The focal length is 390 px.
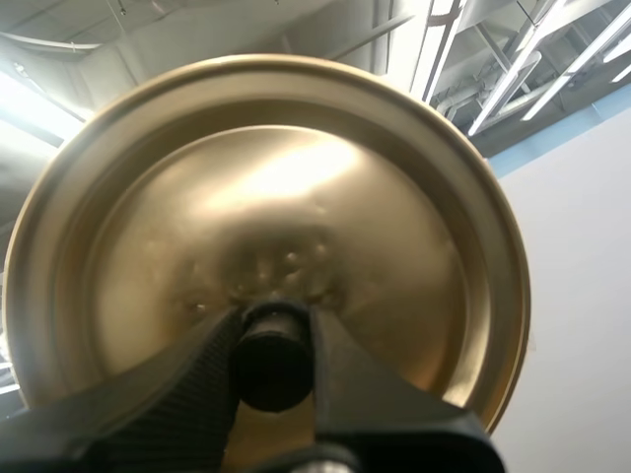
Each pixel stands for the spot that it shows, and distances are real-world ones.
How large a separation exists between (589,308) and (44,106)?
1660mm

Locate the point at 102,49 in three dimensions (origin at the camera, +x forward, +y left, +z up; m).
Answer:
(1.527, 0.887, 0.749)

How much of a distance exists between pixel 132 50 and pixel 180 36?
203 mm

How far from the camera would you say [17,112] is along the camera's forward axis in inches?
52.29

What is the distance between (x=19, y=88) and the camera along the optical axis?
1232 mm

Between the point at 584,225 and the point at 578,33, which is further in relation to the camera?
the point at 578,33

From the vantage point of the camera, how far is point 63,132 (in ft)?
4.922

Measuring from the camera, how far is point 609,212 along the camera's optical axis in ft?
1.597

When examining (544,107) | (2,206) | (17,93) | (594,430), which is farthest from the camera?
(544,107)

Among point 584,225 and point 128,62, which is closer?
point 584,225

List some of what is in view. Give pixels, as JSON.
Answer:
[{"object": "round golden lid", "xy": [295, 177]}]

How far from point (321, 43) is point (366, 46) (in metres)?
0.293

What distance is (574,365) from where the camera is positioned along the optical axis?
0.467 metres

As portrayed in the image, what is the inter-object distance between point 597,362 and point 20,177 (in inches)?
95.16

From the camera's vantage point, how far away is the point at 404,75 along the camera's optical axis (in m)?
2.465

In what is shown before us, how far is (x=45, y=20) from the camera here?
140.5 centimetres

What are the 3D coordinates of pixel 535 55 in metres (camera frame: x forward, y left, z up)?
(3.552, -1.997, 1.687)

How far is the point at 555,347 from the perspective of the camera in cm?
47.2
